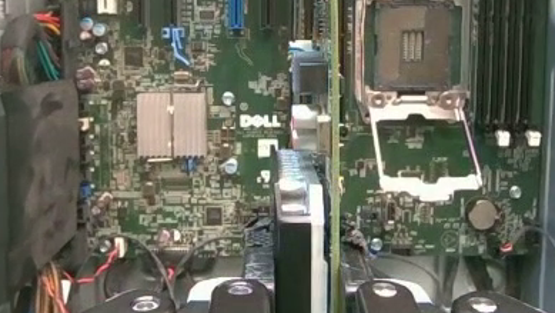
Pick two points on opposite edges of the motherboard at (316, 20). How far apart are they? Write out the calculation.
Real size ~ 31.0 cm
Opposite edges: (63, 20), (542, 20)
Size in pixels = 542 - 63 = 479 px
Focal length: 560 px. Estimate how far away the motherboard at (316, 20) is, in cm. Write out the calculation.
Depth = focal length * real size / size in pixels = 560 * 31.0 / 479 = 36.2 cm
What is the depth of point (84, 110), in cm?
36.8
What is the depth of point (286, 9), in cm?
36.5
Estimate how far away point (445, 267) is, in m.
0.40
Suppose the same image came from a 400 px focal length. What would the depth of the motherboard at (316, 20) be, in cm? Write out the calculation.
Depth = focal length * real size / size in pixels = 400 * 31.0 / 479 = 25.9 cm
